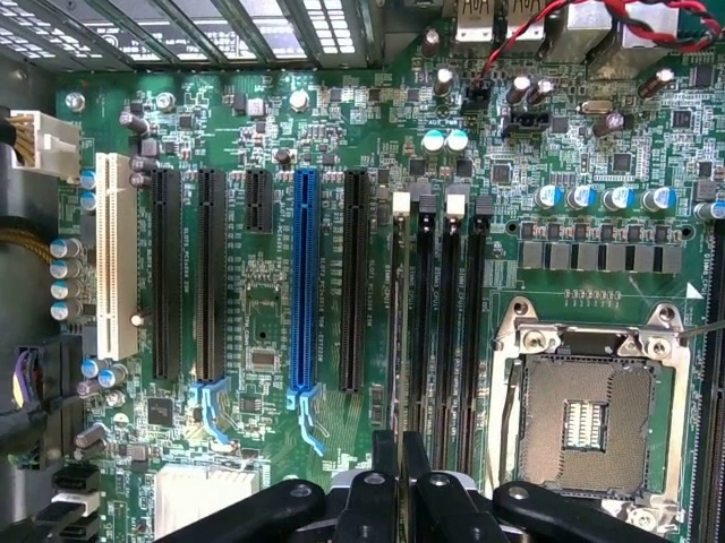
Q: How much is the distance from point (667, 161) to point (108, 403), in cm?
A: around 26.0cm
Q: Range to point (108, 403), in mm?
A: around 204mm
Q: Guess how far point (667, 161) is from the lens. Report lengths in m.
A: around 0.173m
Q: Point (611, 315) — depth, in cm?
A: around 17.9cm
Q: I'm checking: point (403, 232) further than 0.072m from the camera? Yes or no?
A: yes
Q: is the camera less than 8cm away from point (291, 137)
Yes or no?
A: no
